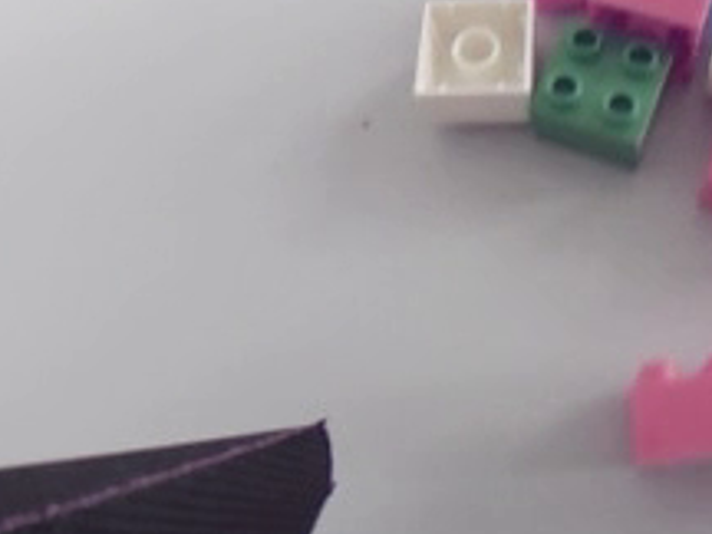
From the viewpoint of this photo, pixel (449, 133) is 21.8 cm away.
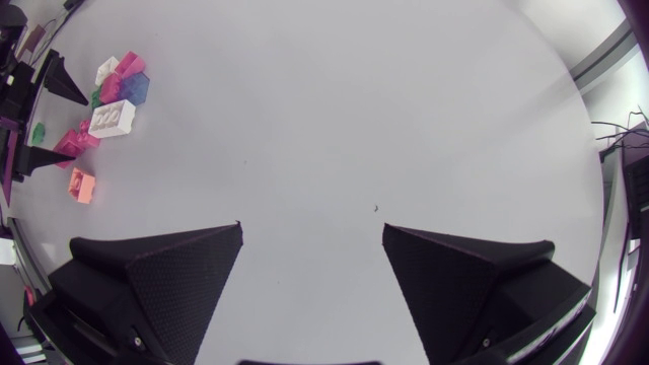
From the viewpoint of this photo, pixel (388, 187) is 17.4 cm away.
